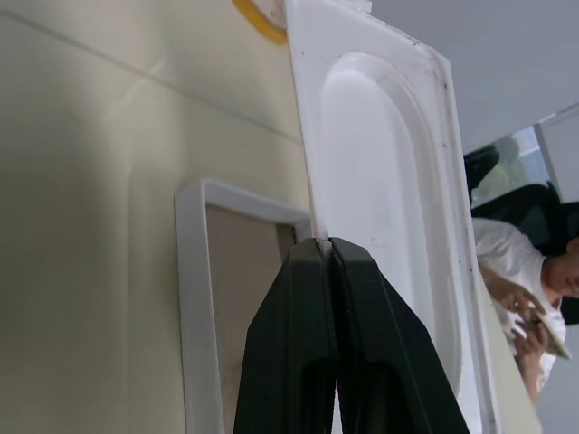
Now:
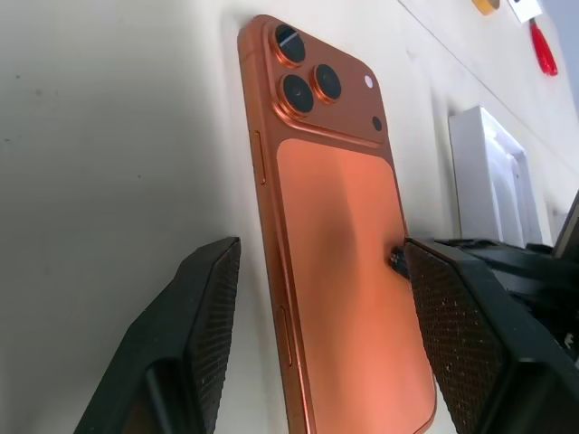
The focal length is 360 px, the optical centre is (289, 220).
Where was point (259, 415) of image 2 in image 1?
out of view
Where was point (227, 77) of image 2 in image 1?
out of view
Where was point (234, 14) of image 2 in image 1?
out of view
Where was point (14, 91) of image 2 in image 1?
out of view
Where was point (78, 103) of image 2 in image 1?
out of view
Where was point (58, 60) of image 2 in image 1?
out of view
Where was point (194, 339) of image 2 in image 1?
on the gripper
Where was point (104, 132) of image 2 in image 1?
out of view
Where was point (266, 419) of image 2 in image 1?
out of view
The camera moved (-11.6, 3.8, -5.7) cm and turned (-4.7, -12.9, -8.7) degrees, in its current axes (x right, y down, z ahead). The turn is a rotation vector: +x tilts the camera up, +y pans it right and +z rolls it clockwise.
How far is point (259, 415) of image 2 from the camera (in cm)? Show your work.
In image 1: out of view, so can't triangulate
Depth by eye ≈ 10.2 cm
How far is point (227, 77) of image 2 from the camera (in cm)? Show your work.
In image 1: out of view, so can't triangulate
Depth by eye ≈ 12.1 cm
